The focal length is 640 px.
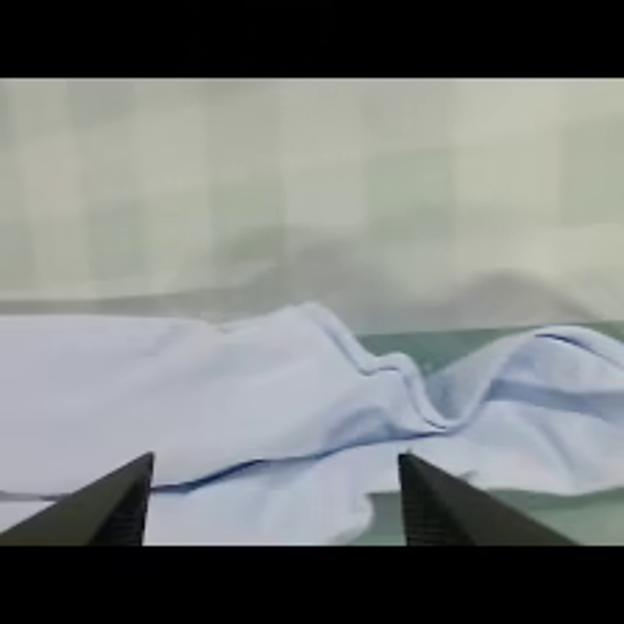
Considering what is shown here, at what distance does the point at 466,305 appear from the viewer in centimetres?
28.3

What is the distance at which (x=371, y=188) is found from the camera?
0.288 metres

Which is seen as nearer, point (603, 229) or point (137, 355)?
point (603, 229)

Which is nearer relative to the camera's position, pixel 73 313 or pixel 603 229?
pixel 603 229

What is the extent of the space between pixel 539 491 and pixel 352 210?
152mm

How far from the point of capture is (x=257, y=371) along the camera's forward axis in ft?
1.074

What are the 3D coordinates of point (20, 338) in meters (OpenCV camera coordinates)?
(-0.148, -0.005, 0.379)

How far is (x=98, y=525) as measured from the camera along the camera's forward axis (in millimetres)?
146

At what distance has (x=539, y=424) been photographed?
0.283 metres

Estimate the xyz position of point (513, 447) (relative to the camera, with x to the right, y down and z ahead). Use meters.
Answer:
(0.109, 0.045, 0.288)

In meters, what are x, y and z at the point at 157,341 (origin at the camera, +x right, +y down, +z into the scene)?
(-0.062, -0.003, 0.347)

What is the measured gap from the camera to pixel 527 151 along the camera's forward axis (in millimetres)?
260

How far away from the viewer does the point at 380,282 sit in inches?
11.67

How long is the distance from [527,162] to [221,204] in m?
0.142

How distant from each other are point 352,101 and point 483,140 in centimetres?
5.9

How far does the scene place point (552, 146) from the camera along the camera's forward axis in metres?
0.256

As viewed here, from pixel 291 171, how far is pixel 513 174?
0.099 meters

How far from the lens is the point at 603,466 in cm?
27.4

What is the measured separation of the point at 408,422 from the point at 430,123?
0.438ft

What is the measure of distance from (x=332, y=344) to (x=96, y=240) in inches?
5.75
